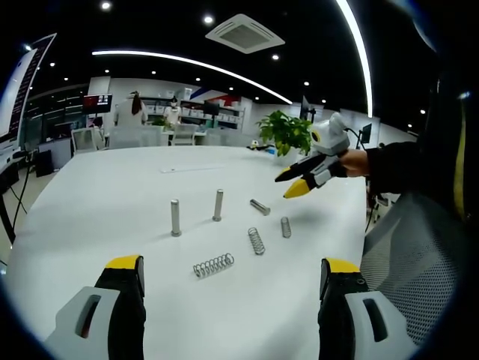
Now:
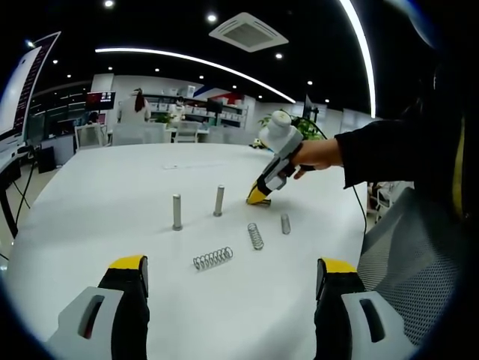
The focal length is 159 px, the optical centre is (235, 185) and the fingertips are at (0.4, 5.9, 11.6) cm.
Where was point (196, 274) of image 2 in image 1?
[196, 282]
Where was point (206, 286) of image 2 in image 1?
[207, 294]
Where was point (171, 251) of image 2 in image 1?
[170, 258]
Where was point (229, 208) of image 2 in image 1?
[228, 213]
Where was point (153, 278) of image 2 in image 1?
[151, 283]
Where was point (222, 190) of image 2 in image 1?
[221, 194]
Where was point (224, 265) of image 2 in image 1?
[225, 271]
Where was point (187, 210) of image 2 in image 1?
[186, 215]
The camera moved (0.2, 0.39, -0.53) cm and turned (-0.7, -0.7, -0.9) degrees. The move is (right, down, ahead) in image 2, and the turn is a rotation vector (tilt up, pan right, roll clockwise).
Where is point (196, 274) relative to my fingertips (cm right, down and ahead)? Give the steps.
In image 1: (196, 282)
Lens distortion: too large to triangulate
Depth ≈ 16.4 cm
Right of the camera ≈ -4.7 cm
Down from the camera ≈ 10.6 cm
From the fingertips = (right, down, depth) − fingertips = (-4.7, 10.6, 16.4) − (0.4, 5.9, 11.6) = (-5.1, 4.7, 4.8) cm
Between the fingers? no
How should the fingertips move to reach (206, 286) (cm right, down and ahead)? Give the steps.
In image 1: (207, 294)
Lens distortion: too large to triangulate
Depth ≈ 15.0 cm
Right of the camera ≈ -3.3 cm
Down from the camera ≈ 11.3 cm
From the fingertips = (right, down, depth) − fingertips = (-3.3, 11.3, 15.0) − (0.4, 5.9, 11.6) = (-3.7, 5.4, 3.4) cm
Between the fingers? no
